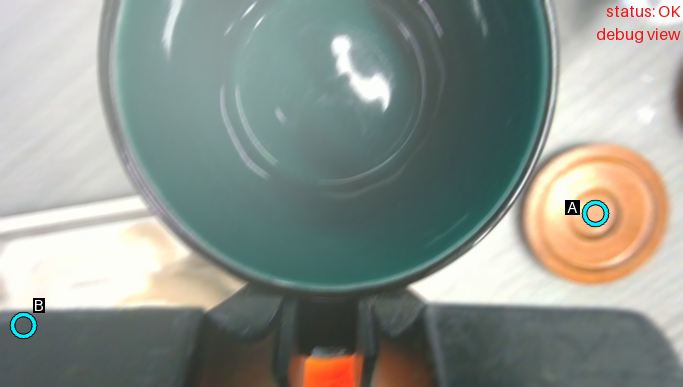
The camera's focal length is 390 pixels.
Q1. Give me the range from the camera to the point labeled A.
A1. The z-distance from the camera to the point labeled A is 31.0 cm.

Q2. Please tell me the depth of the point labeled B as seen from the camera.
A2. The camera sees the point labeled B at a depth of 3.3 cm.

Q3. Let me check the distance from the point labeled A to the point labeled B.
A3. The distance separating the point labeled A and the point labeled B is roughly 35.9 cm.

